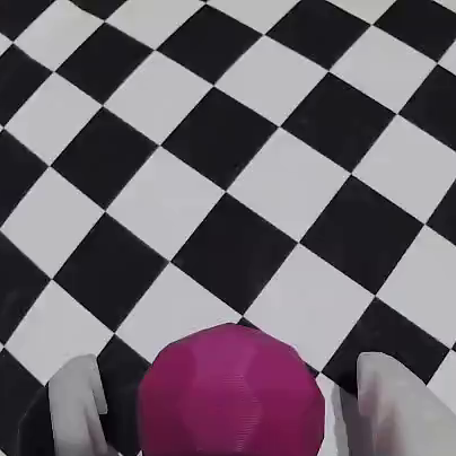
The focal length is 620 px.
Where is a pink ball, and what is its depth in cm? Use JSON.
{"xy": [233, 403], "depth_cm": 9.4}
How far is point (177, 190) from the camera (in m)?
0.137
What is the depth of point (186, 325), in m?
0.129
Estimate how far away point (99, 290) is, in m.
0.130
